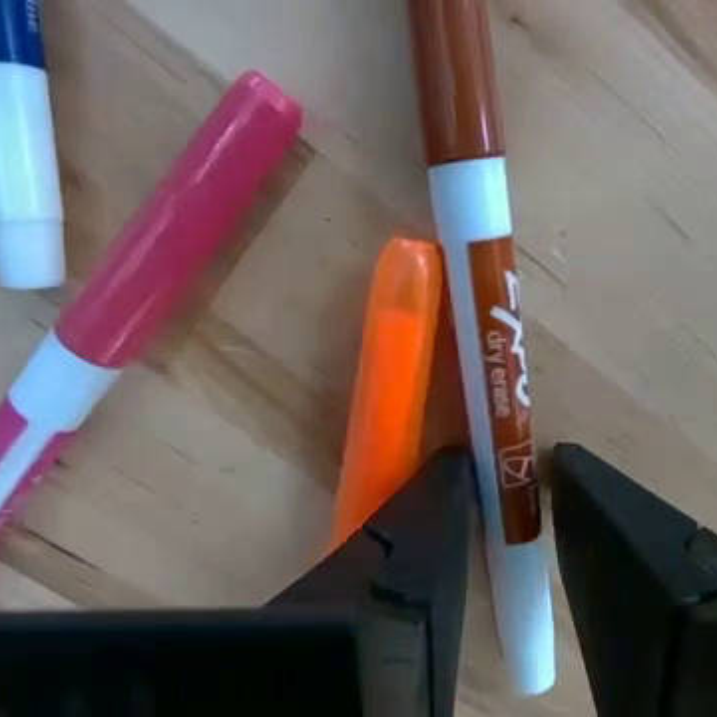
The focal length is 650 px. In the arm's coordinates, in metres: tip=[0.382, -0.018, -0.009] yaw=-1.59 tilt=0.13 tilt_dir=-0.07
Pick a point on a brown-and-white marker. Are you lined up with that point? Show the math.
Brown-and-white marker: at (473, 220)
Spot straight below the gripper: (514, 468)
Gap right in the picture ≈ -0.009 m
Gap up in the picture ≈ 0.041 m
Picture right, in the arm's axes = (cos(yaw), sin(yaw)) = (cos(-1.59), sin(-1.59)) = (-0.019, -1.000)
Picture up, in the arm's axes = (-sin(yaw), cos(yaw)) = (1.000, -0.019)
Move = gap right × picture right + gap up × picture up = -0.009 × (-0.019, -1.000) + 0.041 × (1.000, -0.019) = (0.041, 0.008) m
New position = tip + move = (0.382, -0.018) + (0.041, 0.008) = (0.423, -0.010) m
Distance to move = √(0.041² + 0.008²) = 0.042 m
Lined up (within 0.02 m)? 0.042 ≥ 0.02, so no
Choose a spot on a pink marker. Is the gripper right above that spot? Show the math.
Pink marker: at (124, 321)
Spot straight below the gripper: (514, 468)
Gap right in the picture ≈ -0.059 m
Gap up in the picture ≈ 0.026 m
Picture right, in the arm's axes = (cos(yaw), sin(yaw)) = (cos(-1.59), sin(-1.59)) = (-0.019, -1.000)
Picture up, in the arm's axes = (-sin(yaw), cos(yaw)) = (1.000, -0.019)
Move = gap right × picture right + gap up × picture up = -0.059 × (-0.019, -1.000) + 0.026 × (1.000, -0.019) = (0.027, 0.059) m
New position = tip + move = (0.382, -0.018) + (0.027, 0.059) = (0.409, 0.041) m
Distance to move = √(0.027² + 0.059²) = 0.065 m
Lined up (within 0.02 m)? 0.065 ≥ 0.02, so no
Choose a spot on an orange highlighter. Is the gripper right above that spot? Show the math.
Orange highlighter: at (383, 379)
Spot straight below the gripper: (514, 468)
Gap right in the picture ≈ -0.021 m
Gap up in the picture ≈ 0.018 m
Picture right, in the arm's axes = (cos(yaw), sin(yaw)) = (cos(-1.59), sin(-1.59)) = (-0.019, -1.000)
Picture up, in the arm's axes = (-sin(yaw), cos(yaw)) = (1.000, -0.019)
Move = gap right × picture right + gap up × picture up = -0.021 × (-0.019, -1.000) + 0.018 × (1.000, -0.019) = (0.018, 0.021) m
New position = tip + move = (0.382, -0.018) + (0.018, 0.021) = (0.400, 0.003) m
Distance to move = √(0.018² + 0.021²) = 0.028 m
Lined up (within 0.02 m)? 0.028 ≥ 0.02, so no
